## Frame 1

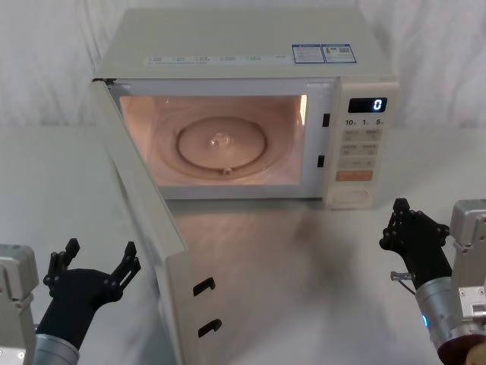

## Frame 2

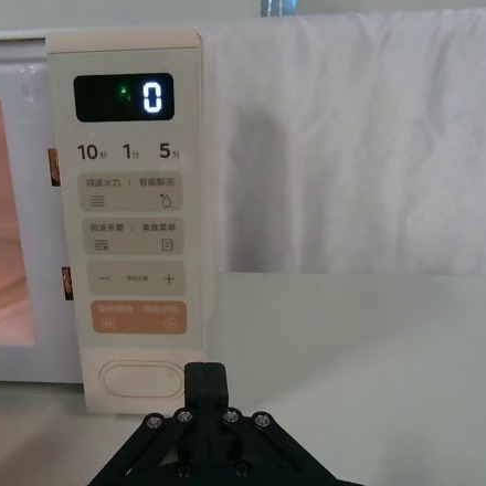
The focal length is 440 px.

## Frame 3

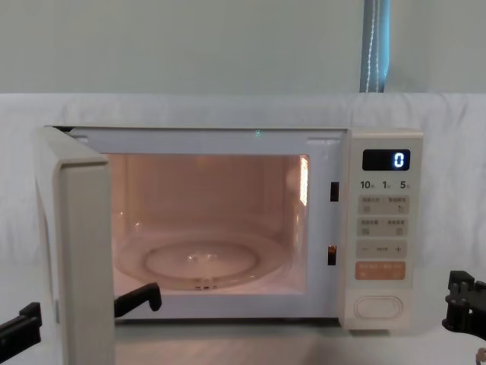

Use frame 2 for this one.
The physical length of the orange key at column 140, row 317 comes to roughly 5.9 centimetres.
